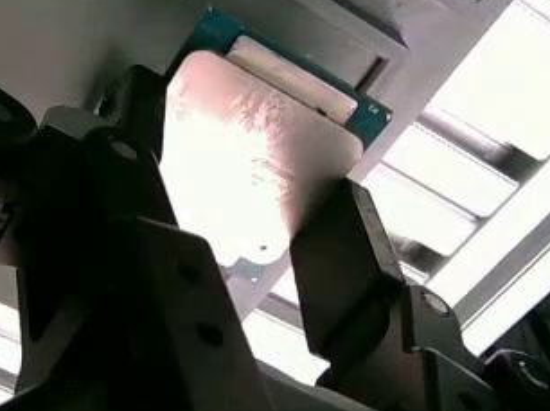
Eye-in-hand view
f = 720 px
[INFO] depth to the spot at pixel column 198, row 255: 9 cm.
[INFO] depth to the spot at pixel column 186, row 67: 14 cm.
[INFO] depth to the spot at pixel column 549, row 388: 12 cm.
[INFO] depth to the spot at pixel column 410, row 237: 22 cm.
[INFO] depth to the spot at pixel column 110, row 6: 17 cm.
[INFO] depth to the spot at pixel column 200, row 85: 14 cm.
